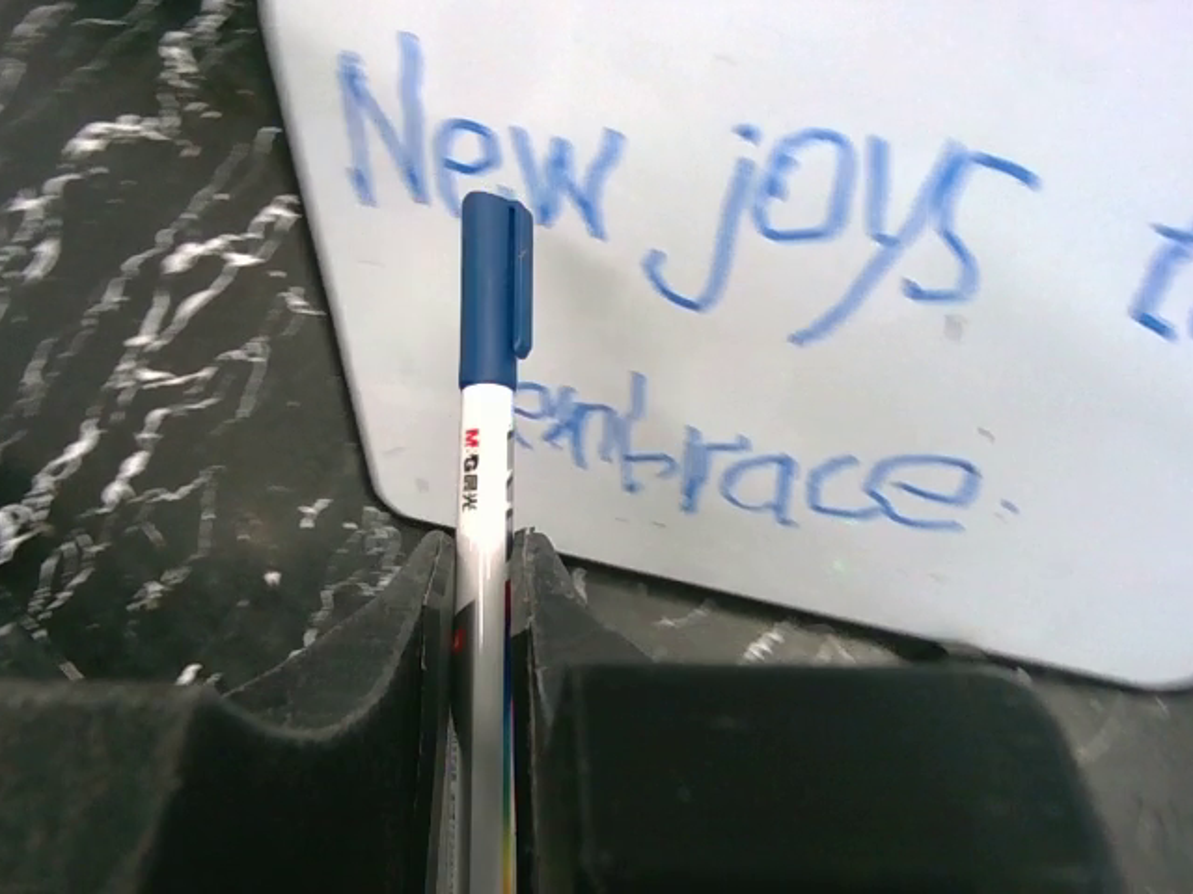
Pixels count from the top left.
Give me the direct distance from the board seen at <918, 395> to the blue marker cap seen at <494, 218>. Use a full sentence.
Taking depth into account, the board seen at <918, 395> and the blue marker cap seen at <494, 218> are 13.3 centimetres apart.
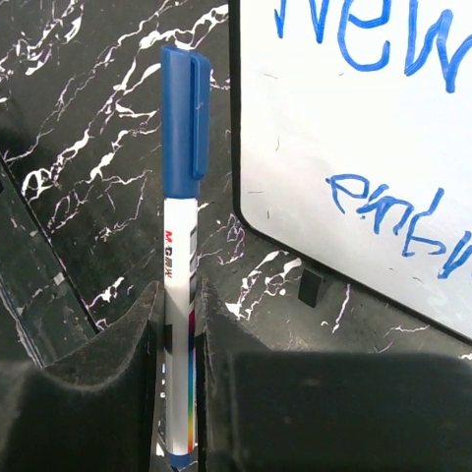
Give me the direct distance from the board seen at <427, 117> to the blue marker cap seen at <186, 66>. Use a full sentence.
Taking depth into account, the board seen at <427, 117> and the blue marker cap seen at <186, 66> are 10.6 centimetres apart.
